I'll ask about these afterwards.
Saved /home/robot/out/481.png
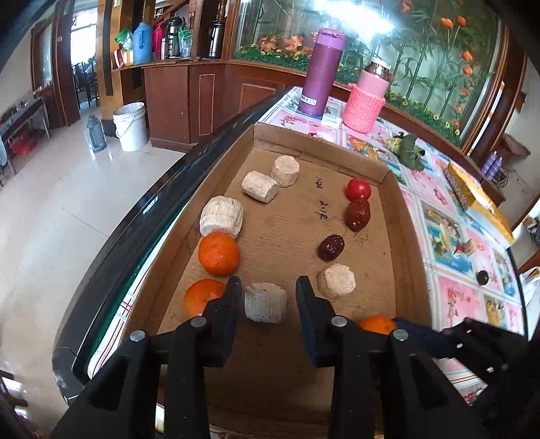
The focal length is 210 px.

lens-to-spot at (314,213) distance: 0.213 m
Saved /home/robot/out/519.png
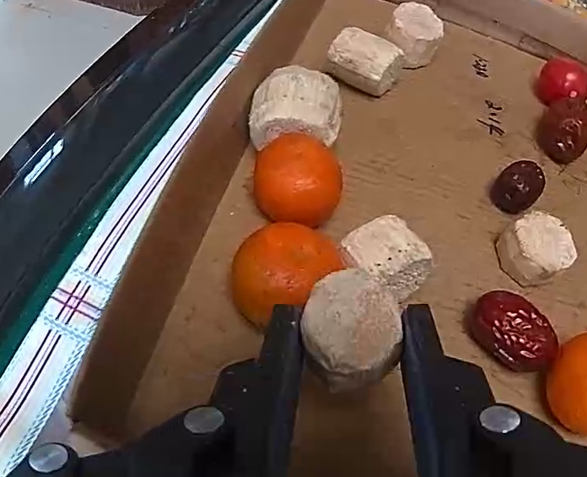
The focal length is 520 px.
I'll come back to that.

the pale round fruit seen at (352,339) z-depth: 0.108 m
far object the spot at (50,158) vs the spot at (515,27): The spot at (515,27)
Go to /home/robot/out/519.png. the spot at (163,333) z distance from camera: 0.156 m
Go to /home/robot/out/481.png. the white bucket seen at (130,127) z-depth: 1.255 m
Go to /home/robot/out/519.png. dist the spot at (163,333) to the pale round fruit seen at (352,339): 0.071 m
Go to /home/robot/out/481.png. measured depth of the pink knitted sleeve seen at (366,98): 0.345 m
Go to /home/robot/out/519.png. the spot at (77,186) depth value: 0.182 m
